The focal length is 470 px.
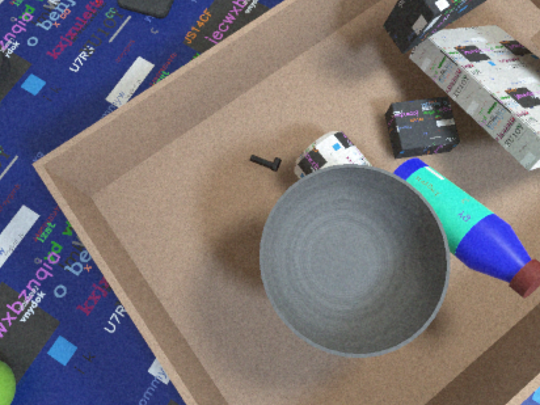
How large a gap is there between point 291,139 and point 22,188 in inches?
12.36

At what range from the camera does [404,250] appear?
0.435m

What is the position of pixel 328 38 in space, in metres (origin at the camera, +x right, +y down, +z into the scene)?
(0.073, -0.206, 0.574)

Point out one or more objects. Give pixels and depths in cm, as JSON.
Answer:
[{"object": "bottle", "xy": [476, 231], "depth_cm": 38.2}]

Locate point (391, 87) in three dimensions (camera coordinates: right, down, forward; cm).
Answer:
(14.7, -14.0, 55.9)

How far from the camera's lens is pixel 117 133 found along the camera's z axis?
447 millimetres

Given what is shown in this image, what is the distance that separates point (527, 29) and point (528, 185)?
0.676ft

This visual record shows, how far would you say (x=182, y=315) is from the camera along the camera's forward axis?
1.632ft

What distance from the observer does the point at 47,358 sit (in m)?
0.490

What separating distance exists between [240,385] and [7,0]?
555 mm

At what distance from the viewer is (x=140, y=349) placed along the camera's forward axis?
0.492 meters

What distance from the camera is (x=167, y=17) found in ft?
1.915

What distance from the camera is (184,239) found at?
1.693 ft

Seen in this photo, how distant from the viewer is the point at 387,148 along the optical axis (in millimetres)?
541
